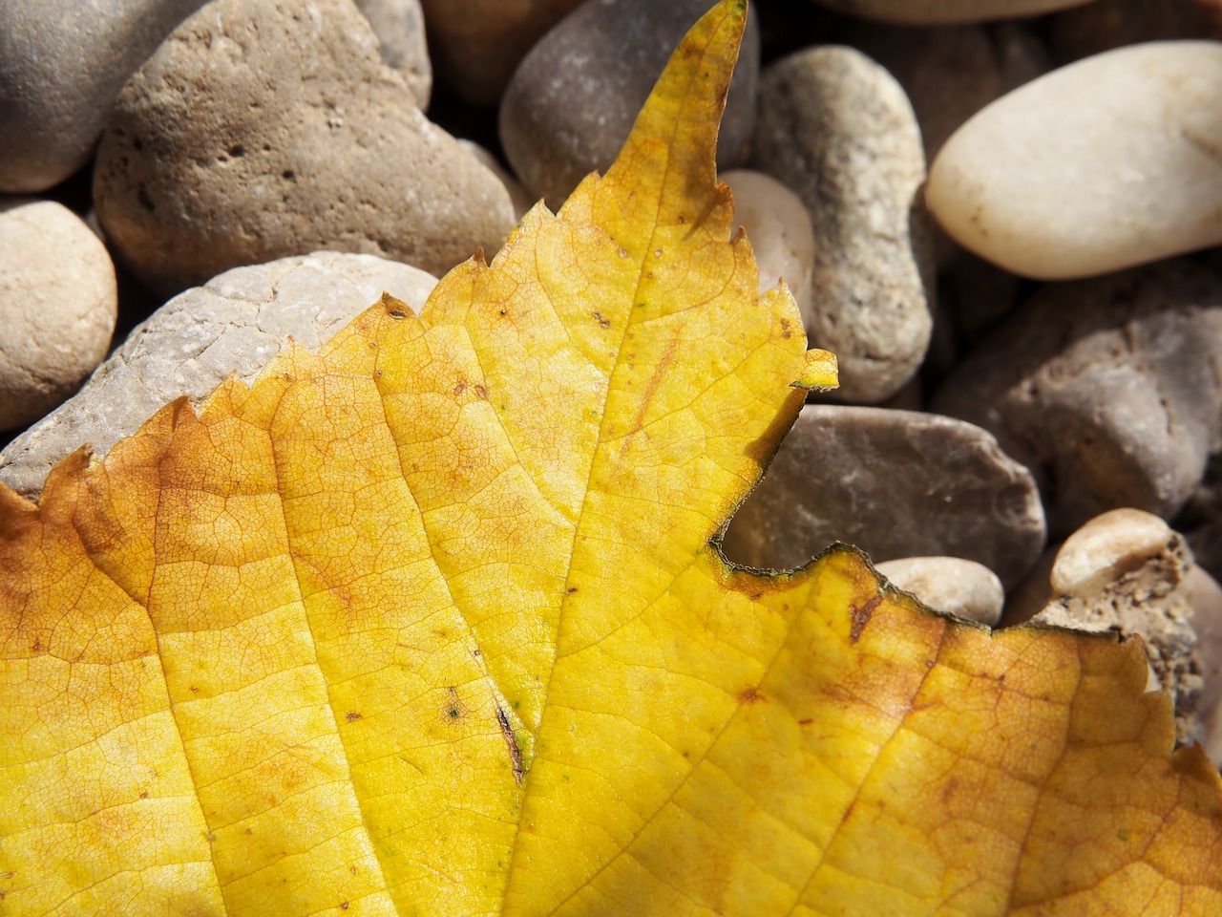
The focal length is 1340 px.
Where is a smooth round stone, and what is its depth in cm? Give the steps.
Location: (854, 210)
Edges: (820, 49), (891, 394)
Size in pixels = √((891 - 820)² + (394 - 49)²) = 352 px
Actual size ≈ 3.0 cm
Distance from the camera = focal length × actual size / size in pixels = 1340 × 3.0 / 352 = 11.4 cm
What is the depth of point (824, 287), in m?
0.114
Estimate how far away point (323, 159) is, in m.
0.099
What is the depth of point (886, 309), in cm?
11.2
